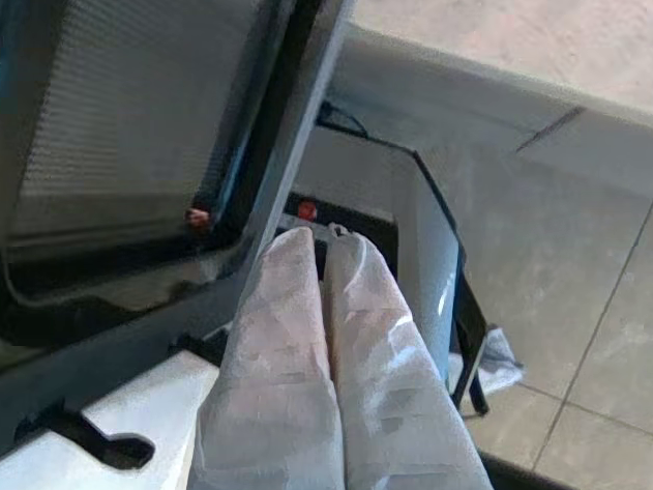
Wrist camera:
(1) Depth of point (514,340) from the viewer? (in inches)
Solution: Point (514,340) sits about 45.0 in away.
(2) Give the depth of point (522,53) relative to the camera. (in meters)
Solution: I'd say 0.333 m.
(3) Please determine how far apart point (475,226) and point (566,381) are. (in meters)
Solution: Looks like 0.298 m.
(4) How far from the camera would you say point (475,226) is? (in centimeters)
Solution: Depth: 113.2 cm.
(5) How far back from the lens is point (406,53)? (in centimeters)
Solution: 34.5 cm.
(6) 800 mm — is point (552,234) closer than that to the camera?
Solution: Nope
